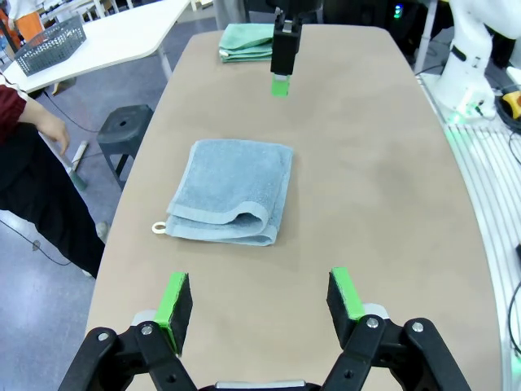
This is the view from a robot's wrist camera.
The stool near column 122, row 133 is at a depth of 128.9 cm.
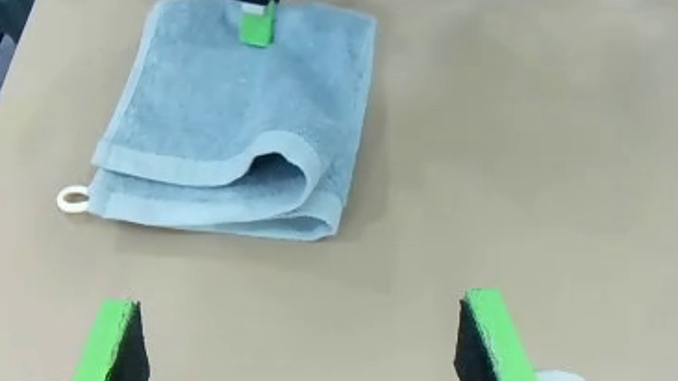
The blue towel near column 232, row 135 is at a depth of 45.3 cm.
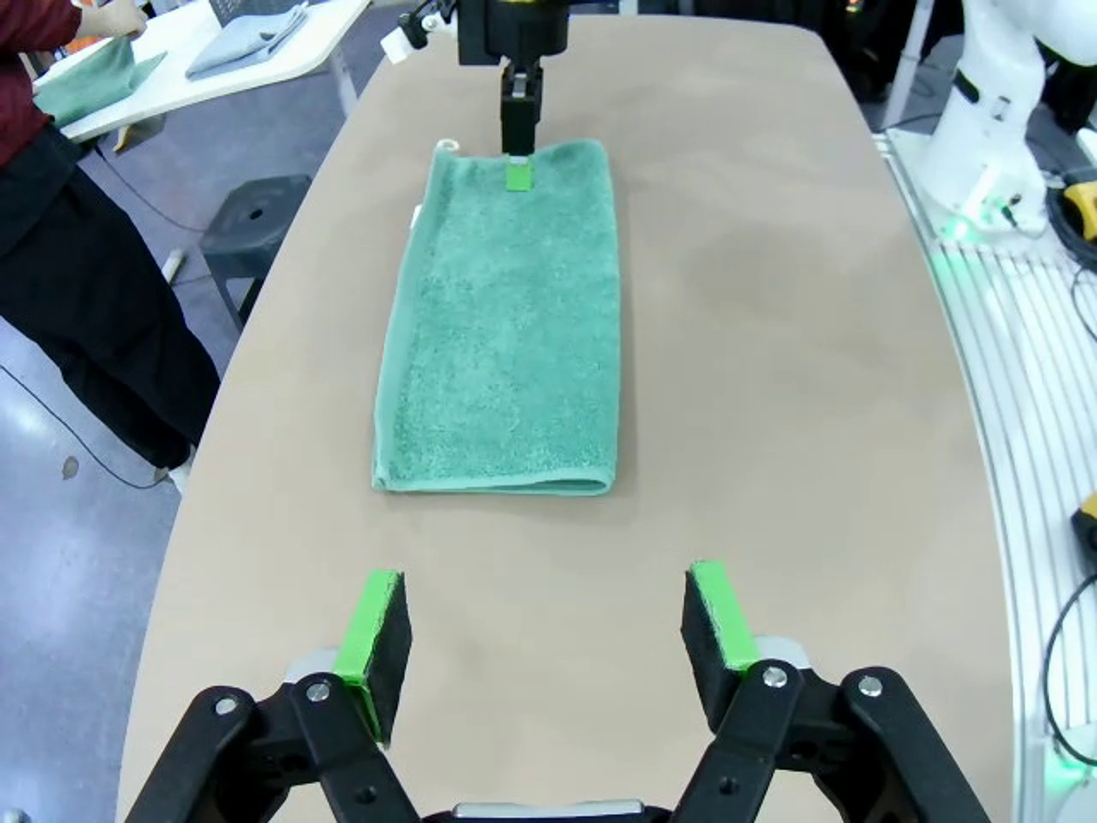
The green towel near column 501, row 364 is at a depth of 44.0 cm.
